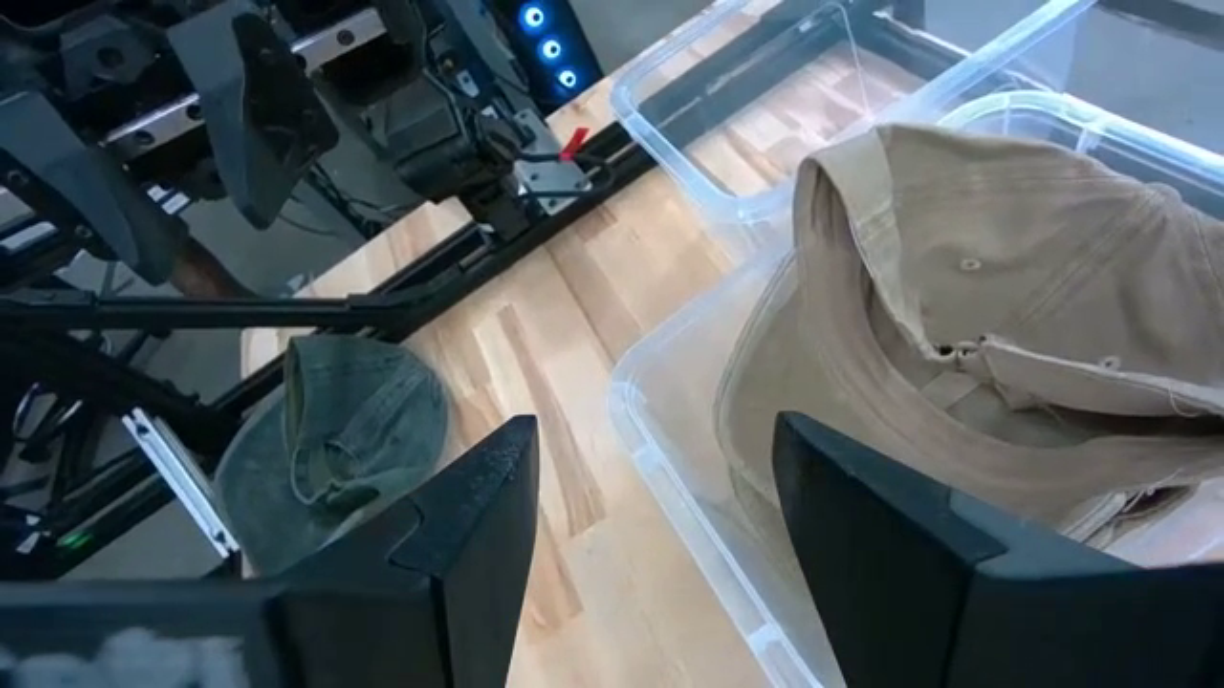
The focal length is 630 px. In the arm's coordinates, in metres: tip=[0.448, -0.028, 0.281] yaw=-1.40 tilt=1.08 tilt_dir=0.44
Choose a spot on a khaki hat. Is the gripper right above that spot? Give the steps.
Khaki hat: at (987, 318)
Spot straight below the gripper: (884, 686)
Error right in the image ≈ 0.093 m
Error up in the image ≈ 0.136 m
Image right, in the arm's axes = (cos(yaw), sin(yaw)) = (cos(-1.40), sin(-1.40)) = (0.170, -0.985)
Image up, in the arm's axes = (-sin(yaw), cos(yaw)) = (0.985, 0.170)
Move = error right × image right + error up × image up = 0.093 × (0.170, -0.985) + 0.136 × (0.985, 0.170) = (0.150, -0.068) m
New position = tip + move = (0.448, -0.028) + (0.150, -0.068) = (0.598, -0.096) m
Length of the move = √(0.150² + (-0.068)²) = 0.165 m
Lined up (within 0.02 m)? 0.165 ≥ 0.02, so no
